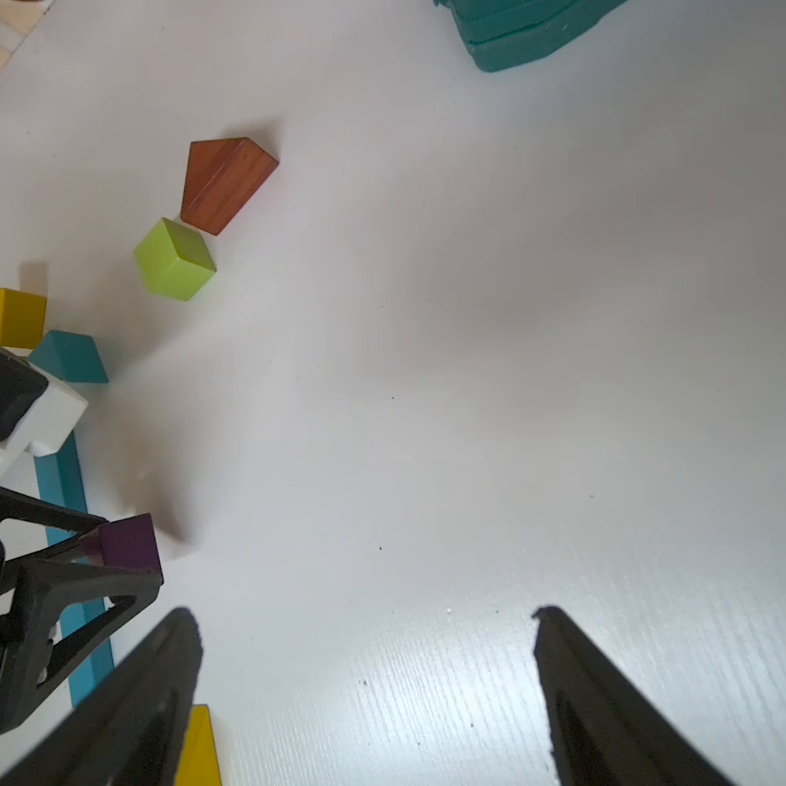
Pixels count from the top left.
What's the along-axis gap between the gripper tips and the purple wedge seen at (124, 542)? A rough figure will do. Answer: 12 centimetres
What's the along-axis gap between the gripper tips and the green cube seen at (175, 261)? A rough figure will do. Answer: 19 centimetres
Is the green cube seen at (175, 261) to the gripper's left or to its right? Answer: left
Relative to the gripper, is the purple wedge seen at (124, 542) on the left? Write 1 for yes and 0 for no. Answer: 1
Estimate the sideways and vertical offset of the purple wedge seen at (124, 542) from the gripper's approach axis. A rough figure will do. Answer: 14 centimetres left, 10 centimetres down
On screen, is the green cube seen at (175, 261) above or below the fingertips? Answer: above
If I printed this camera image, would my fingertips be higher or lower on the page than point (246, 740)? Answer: higher
